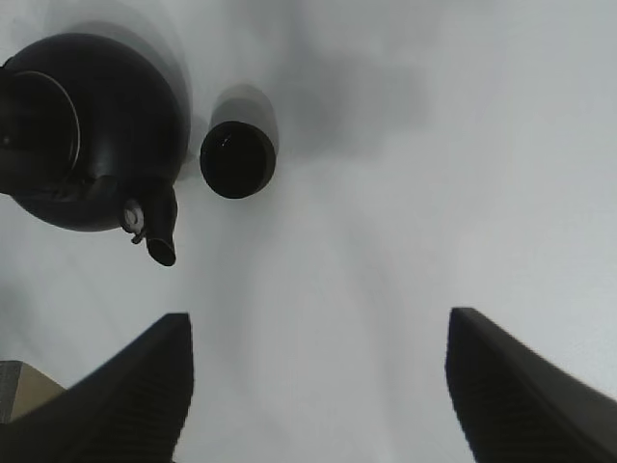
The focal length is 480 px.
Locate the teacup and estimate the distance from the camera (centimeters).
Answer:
(238,159), 32.6 centimeters

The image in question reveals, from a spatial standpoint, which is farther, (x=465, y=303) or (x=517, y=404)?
(x=465, y=303)

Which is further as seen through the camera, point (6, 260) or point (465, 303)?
point (6, 260)

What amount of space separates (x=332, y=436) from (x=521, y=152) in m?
0.23

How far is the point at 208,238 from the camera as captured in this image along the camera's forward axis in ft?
1.17

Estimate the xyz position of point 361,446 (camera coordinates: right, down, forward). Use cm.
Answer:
(3.7, 16.2, 34.1)

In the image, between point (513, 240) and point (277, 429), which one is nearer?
point (513, 240)

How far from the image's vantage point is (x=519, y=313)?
0.979 ft

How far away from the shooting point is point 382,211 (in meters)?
0.32

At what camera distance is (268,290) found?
1.141 ft

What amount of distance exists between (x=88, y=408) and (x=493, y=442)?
7.5 centimetres

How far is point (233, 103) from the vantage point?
339 millimetres

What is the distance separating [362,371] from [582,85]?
0.732 ft

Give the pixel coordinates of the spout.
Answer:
[162,246]

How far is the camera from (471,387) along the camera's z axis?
0.343ft

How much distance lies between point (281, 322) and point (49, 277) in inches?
8.15

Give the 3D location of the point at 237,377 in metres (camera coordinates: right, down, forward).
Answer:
(-0.053, 0.122, 0.364)

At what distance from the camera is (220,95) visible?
1.119ft

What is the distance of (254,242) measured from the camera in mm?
347
